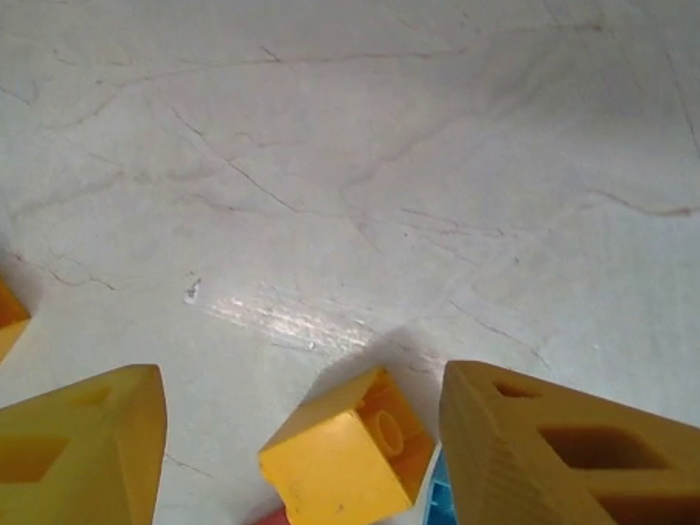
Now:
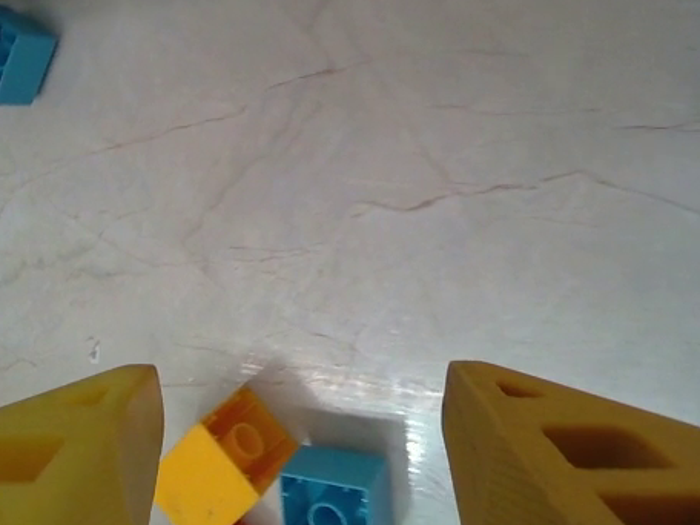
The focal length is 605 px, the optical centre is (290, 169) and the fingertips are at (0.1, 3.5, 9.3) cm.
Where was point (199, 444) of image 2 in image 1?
[336, 426]
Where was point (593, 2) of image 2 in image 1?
out of view
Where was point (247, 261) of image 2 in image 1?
[422, 230]
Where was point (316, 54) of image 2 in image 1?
[584, 3]
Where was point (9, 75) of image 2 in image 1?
out of view
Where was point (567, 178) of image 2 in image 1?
out of view
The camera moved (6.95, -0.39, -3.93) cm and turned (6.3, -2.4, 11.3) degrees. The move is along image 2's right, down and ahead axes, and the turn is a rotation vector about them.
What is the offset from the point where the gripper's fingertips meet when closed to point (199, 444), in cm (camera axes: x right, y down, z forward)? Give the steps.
In image 1: (336, 426)
Lens distortion: small
Without the rotation = (336, 426) rotated by (-6.3, 2.4, -11.3) degrees = (424, 492)
Shift in x = 424 - 199 = 225 px
Pixels from centre = 424 - 290 = 134 px
Depth = (focal length * move right - pixels from centre * move ahead) / shift = (605 * 6.95 - 134 * (-3.93)) / 225 = (4204.75 - (-526.62)) / 225 = 4731.37 / 225 = 21.0 cm
Right of the camera = (x - centre x) * depth / focal length = (199 - 290) * 21.0 / 605 = -3.2 cm
Down from the camera = (y - centre y) * depth / focal length = (444 - 169) * 21.0 / 605 = 9.5 cm
Offset = (right, down, depth) - fingertips = (-3.2, 9.5, 21.0) - (0.1, 3.5, 9.3) = (-3.3, 6.0, 11.7) cm
Between the fingers? no
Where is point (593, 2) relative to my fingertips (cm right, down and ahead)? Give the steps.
In image 1: out of view, so can't triangulate
Estimated depth ≈ 16.8 cm
Right of the camera = (x - centre x) * depth / focal length = (593 - 290) * 16.8 / 605 = 8.4 cm
Down from the camera = (y - centre y) * depth / focal length = (2 - 169) * 16.8 / 605 = -4.6 cm
Offset = (right, down, depth) - fingertips = (8.4, -4.6, 16.8) - (0.1, 3.5, 9.3) = (8.3, -8.1, 7.5) cm
Between the fingers? no
